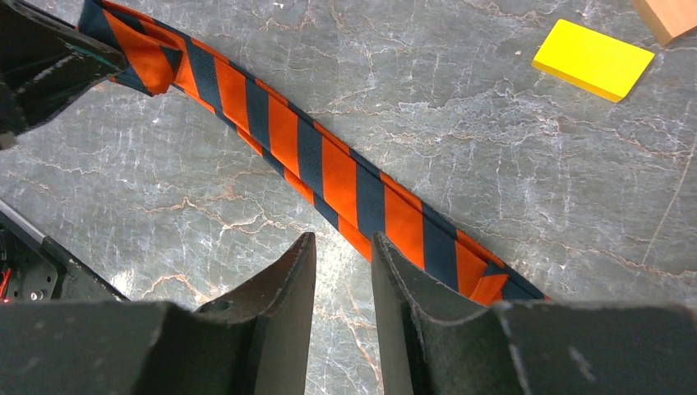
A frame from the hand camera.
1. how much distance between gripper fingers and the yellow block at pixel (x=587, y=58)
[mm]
165
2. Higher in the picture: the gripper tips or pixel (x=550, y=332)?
the gripper tips
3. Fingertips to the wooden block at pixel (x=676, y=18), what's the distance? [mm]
198
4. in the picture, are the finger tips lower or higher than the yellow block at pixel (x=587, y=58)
lower
